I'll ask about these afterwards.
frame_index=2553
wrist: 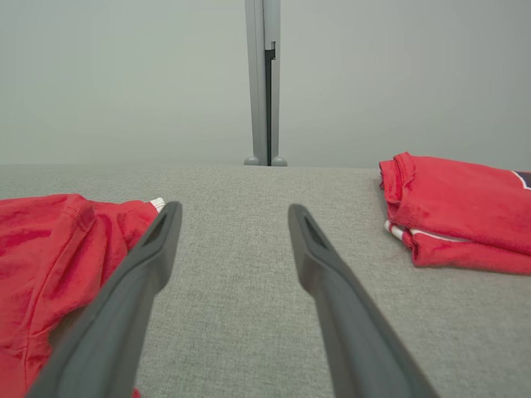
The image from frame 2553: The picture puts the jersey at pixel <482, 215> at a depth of 247 millimetres.
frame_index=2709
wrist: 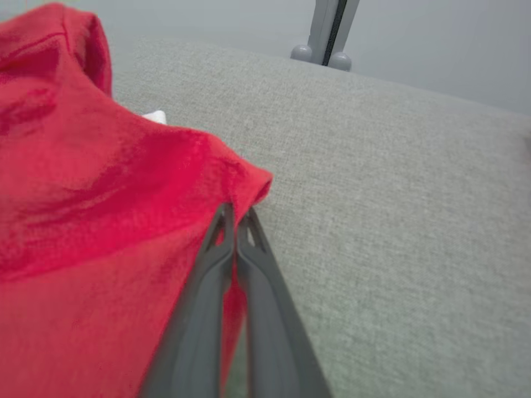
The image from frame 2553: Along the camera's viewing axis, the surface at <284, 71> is 584 millimetres out.
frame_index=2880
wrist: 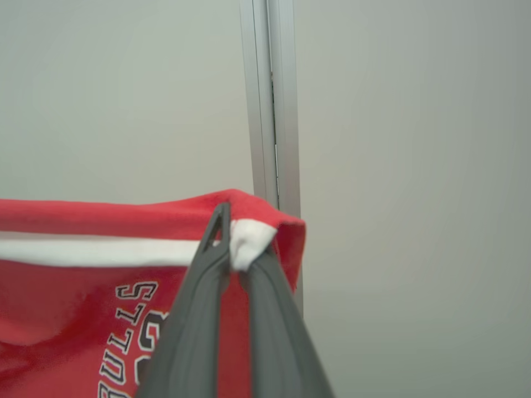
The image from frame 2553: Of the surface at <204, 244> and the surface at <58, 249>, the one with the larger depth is the surface at <204, 244>.
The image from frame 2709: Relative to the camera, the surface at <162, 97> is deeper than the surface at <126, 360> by 95 millimetres.
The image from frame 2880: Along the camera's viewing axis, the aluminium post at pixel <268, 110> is 401 millimetres out.
